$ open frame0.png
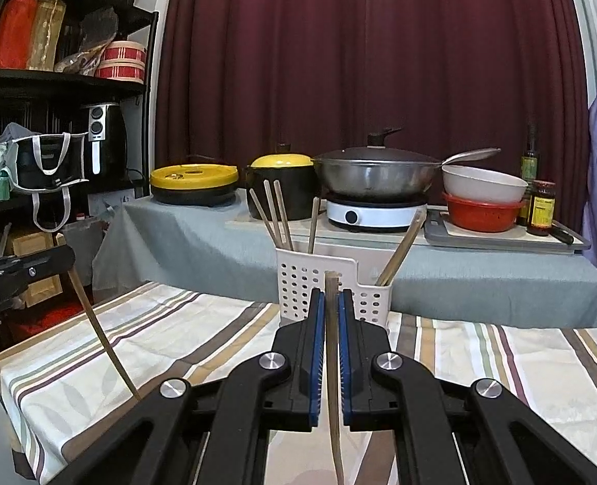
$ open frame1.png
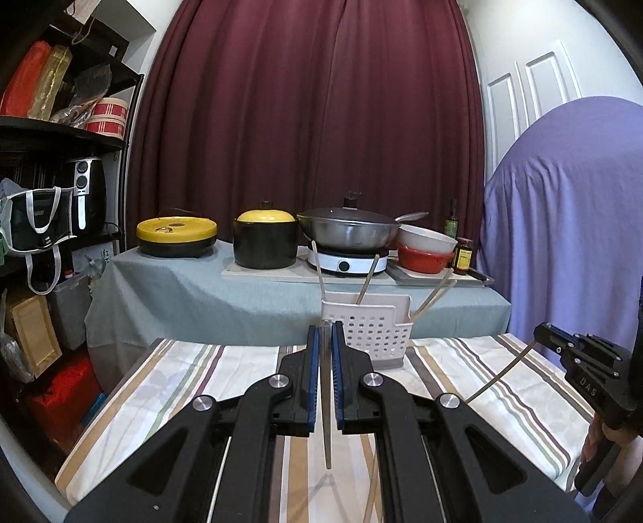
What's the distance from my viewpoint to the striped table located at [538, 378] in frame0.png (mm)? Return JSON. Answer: {"value_mm": 327}
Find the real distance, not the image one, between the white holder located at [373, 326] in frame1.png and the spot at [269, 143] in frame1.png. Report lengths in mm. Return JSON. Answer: {"value_mm": 928}
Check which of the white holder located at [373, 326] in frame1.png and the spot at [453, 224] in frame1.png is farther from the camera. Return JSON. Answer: {"value": "spot at [453, 224] in frame1.png"}
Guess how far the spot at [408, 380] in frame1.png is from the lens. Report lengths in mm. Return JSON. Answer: {"value_mm": 440}
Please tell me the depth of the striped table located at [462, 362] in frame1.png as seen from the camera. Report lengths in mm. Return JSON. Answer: {"value_mm": 490}
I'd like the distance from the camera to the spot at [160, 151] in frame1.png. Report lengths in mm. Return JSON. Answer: {"value_mm": 890}
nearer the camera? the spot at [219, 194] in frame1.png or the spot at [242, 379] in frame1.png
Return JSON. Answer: {"value": "spot at [242, 379] in frame1.png"}
